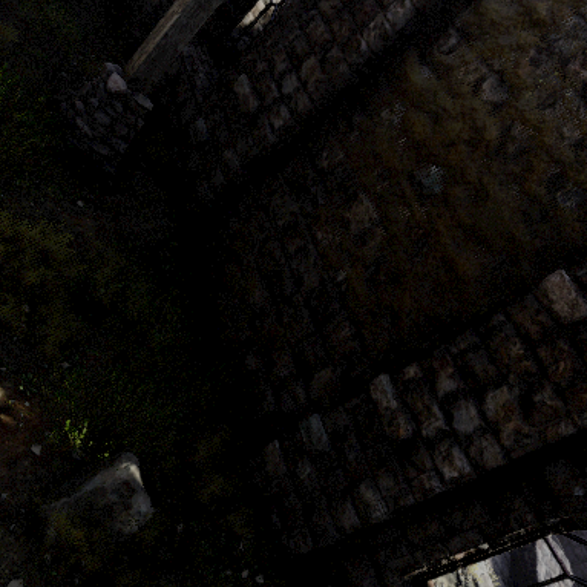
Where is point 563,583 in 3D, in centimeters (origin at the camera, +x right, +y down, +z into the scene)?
(628, 674, 1023)

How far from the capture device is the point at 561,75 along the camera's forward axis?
5445 mm

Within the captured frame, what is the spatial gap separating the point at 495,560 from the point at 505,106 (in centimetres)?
953

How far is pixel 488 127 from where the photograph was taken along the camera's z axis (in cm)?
575

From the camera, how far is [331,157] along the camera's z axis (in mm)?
7056

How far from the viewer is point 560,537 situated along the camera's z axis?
15.5 m

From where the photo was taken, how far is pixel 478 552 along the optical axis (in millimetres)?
4587

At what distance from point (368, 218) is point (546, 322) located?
8.78ft

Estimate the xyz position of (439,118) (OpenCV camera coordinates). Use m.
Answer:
(1.78, -2.04, 6.18)

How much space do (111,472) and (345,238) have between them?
3.92 meters

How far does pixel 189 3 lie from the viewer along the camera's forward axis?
6.36 metres

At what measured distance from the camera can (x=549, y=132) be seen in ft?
17.4

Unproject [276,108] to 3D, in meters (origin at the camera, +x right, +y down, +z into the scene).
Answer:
(-0.21, -2.57, 7.49)

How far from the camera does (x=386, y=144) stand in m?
6.54

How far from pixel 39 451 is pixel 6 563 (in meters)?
1.02

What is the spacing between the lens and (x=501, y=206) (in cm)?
537
